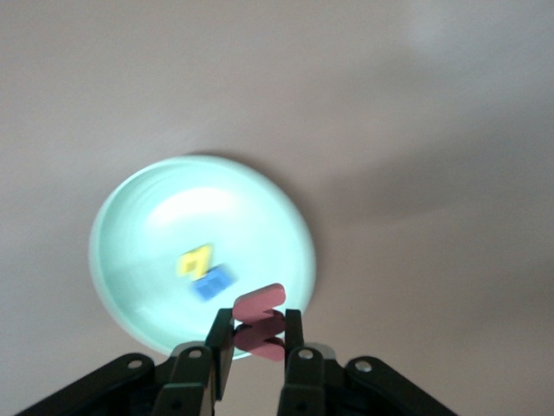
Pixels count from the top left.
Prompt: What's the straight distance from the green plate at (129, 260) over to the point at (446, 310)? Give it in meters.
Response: 0.314 meters

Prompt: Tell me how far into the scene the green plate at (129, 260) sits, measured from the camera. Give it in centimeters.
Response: 32.4 centimeters

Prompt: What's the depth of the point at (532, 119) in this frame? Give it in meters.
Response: 0.276 meters

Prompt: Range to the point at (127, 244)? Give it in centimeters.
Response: 32.0 centimeters

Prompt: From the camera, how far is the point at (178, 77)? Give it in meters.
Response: 0.285 meters

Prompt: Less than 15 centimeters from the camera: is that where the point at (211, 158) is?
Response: no

